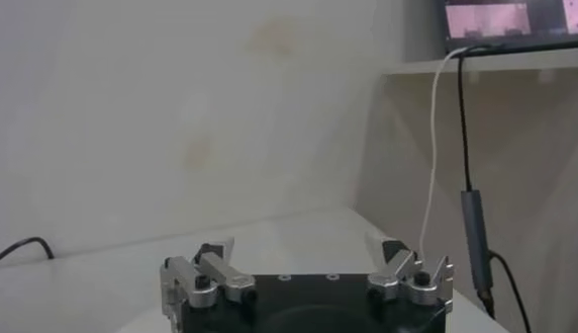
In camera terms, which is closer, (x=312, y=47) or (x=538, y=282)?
(x=312, y=47)

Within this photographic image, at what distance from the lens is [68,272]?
1.610 feet

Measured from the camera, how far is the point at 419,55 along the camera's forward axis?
0.657 m

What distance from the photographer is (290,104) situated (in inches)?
23.69

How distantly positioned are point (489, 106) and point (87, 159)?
78.4 centimetres

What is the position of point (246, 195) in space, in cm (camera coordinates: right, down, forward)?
(-7.9, 5.3, 61.3)

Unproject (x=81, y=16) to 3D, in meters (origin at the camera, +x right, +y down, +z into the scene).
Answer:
(-0.303, -0.218, 0.481)

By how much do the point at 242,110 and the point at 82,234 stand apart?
333 mm

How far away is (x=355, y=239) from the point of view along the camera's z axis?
1.731 ft

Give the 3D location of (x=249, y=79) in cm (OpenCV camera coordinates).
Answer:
(-6.8, -14.8, 57.1)

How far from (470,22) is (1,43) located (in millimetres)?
747

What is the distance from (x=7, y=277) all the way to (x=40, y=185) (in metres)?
0.140

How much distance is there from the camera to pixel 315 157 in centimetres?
63.7

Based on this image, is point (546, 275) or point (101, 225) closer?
point (101, 225)

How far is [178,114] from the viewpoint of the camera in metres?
0.549

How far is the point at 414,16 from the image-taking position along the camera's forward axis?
0.638m

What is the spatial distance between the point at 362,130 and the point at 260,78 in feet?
0.729

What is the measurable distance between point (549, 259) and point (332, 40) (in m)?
0.809

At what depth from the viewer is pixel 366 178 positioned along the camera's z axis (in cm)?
67.7

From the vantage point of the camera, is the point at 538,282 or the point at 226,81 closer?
the point at 226,81

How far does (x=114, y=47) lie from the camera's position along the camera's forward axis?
50.2cm

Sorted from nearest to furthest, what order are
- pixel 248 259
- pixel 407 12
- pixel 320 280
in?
pixel 320 280
pixel 248 259
pixel 407 12

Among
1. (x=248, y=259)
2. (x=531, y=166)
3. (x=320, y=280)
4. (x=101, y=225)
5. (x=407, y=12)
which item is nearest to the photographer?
(x=320, y=280)
